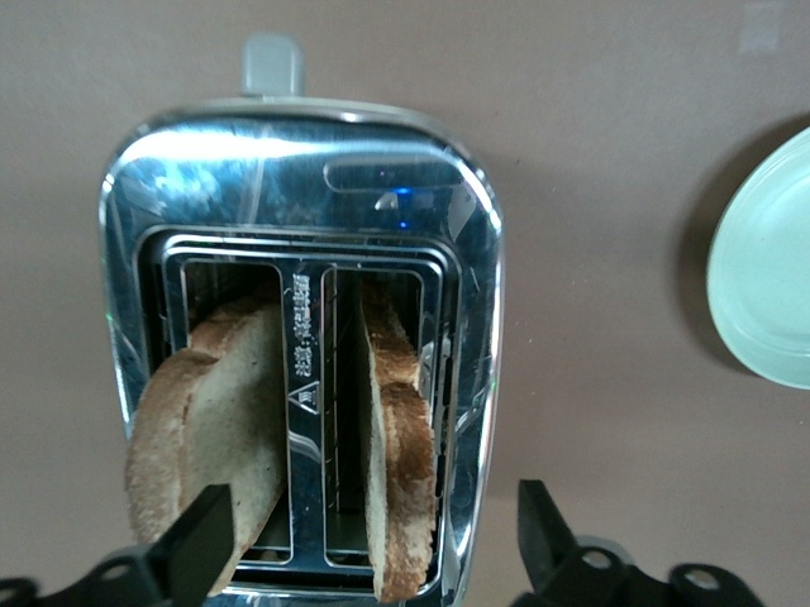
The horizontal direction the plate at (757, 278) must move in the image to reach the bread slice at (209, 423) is left.
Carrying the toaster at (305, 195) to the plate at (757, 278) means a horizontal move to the right in the frame.
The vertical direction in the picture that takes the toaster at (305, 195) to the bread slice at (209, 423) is down.
